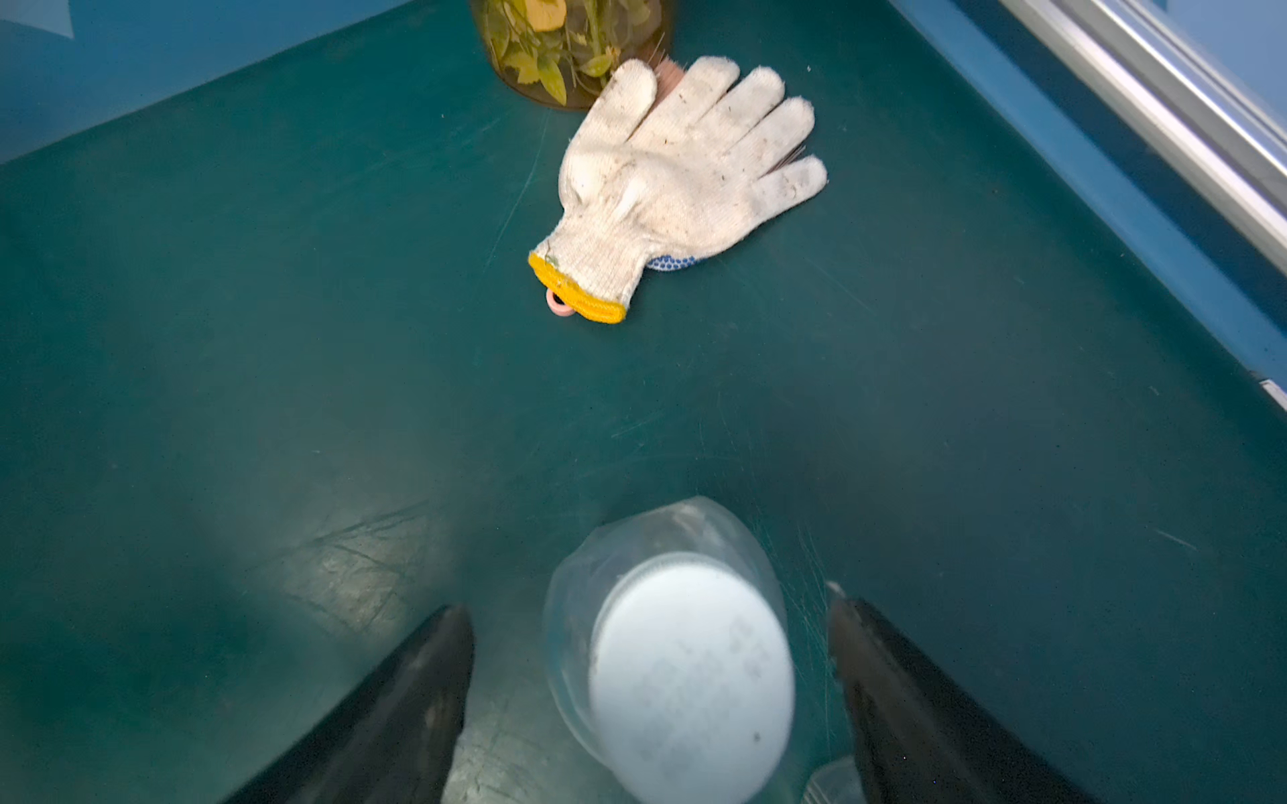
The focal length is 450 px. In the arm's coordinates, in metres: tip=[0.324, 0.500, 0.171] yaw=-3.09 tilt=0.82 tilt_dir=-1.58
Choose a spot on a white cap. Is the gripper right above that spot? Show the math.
White cap: at (690, 681)
Spot straight below the gripper: (647, 634)
Error right in the image ≈ 0.008 m
Error up in the image ≈ -0.005 m
Image right, in the arm's axes = (cos(yaw), sin(yaw)) = (cos(-3.09), sin(-3.09)) = (-0.999, -0.052)
Image up, in the arm's axes = (-sin(yaw), cos(yaw)) = (0.052, -0.999)
Move = error right × image right + error up × image up = 0.008 × (-0.999, -0.052) + (-0.005) × (0.052, -0.999) = (-0.008, 0.005) m
Goal = tip + move = (0.324, 0.500) + (-0.008, 0.005) = (0.316, 0.505) m
Distance to move = √((-0.008)² + 0.005²) = 0.009 m
Lined up (within 0.02 m)? 0.009 < 0.02, so yes
